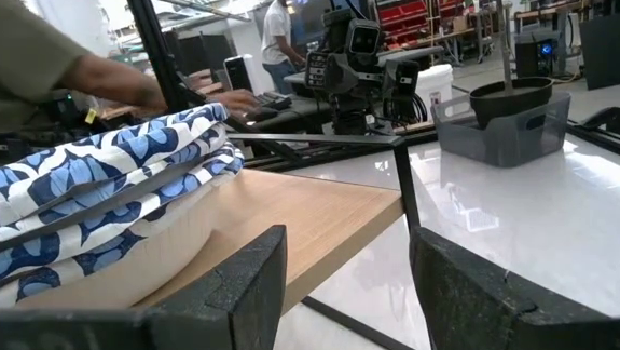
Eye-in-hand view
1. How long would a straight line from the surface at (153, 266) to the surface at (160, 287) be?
18 mm
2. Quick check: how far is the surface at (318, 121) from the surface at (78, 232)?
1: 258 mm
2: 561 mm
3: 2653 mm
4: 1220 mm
4
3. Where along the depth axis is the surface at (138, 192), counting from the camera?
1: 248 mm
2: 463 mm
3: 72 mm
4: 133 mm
4
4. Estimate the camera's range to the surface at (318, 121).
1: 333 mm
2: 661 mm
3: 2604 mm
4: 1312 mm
4
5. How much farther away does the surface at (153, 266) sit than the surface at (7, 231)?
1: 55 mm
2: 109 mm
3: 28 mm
1
